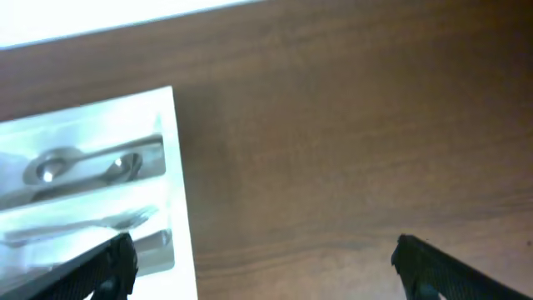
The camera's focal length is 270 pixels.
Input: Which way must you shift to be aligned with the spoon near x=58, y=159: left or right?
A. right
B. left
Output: B. left
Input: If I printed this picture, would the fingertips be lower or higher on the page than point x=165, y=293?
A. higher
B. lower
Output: A. higher
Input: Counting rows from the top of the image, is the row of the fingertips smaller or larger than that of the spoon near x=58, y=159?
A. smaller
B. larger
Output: B. larger
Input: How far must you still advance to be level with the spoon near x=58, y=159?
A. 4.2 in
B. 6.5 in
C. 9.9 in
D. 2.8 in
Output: C. 9.9 in
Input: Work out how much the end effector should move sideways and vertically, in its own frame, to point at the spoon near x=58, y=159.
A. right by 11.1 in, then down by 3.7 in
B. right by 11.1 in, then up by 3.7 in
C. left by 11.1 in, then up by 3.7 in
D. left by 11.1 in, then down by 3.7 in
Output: D. left by 11.1 in, then down by 3.7 in
